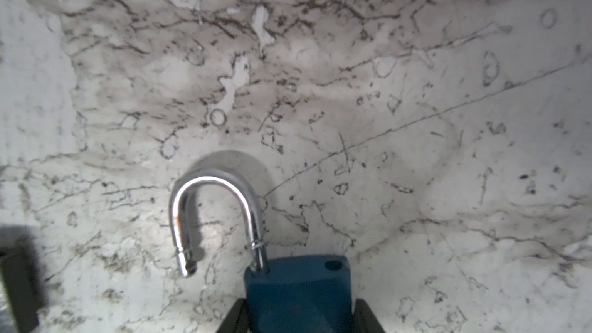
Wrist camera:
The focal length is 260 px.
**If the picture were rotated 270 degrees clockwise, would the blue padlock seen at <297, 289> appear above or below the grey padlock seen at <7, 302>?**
Above.

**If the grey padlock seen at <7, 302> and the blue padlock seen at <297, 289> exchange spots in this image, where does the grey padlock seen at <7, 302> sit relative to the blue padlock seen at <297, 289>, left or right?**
Right.

